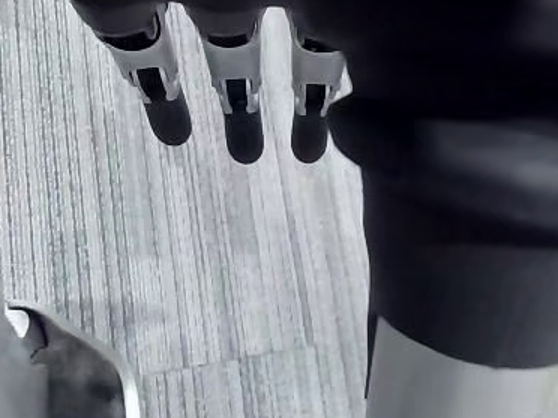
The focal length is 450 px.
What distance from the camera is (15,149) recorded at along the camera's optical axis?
1.368ft

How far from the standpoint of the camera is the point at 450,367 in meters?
0.068

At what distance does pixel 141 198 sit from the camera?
45.0 cm

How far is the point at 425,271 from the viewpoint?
6.3 centimetres

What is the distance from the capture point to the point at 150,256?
439 millimetres

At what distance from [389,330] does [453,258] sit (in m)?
0.021

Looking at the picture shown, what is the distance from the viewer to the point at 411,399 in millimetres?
75

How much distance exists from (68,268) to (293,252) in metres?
0.216

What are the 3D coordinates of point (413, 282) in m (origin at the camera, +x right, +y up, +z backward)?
(0.020, -0.011, -0.065)

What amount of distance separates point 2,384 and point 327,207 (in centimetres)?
42.5

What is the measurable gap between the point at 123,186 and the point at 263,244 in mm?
148

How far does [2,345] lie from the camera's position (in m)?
0.148

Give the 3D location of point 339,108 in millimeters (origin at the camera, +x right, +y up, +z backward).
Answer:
(9, 15, -67)

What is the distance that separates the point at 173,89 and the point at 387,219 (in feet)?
0.357

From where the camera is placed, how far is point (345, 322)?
20.10 inches

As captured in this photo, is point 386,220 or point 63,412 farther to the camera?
point 63,412

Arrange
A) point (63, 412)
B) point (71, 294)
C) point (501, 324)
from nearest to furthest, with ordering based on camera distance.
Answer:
point (501, 324), point (63, 412), point (71, 294)

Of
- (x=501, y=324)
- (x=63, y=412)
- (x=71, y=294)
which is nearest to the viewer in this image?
(x=501, y=324)

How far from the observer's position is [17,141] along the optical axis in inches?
16.52

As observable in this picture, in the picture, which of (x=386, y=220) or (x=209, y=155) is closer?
(x=386, y=220)

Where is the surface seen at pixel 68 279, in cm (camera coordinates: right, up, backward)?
(-17.7, -6.0, -40.6)

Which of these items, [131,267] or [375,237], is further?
[131,267]

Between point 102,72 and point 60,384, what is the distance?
14.50 inches
